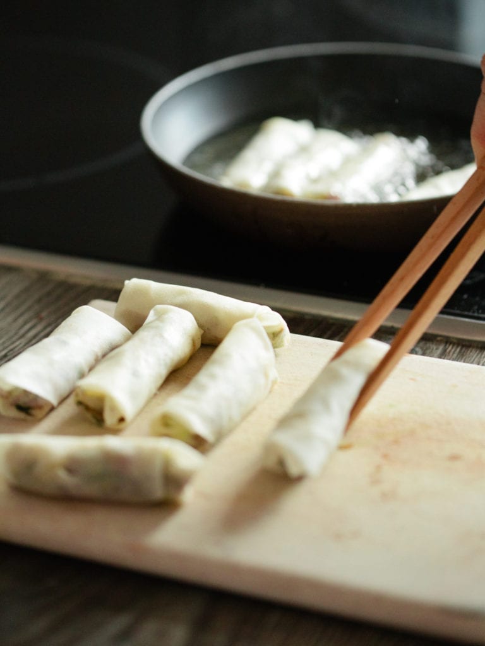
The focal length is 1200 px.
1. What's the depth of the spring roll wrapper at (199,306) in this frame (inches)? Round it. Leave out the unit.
28
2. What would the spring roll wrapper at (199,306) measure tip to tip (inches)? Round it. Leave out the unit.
4
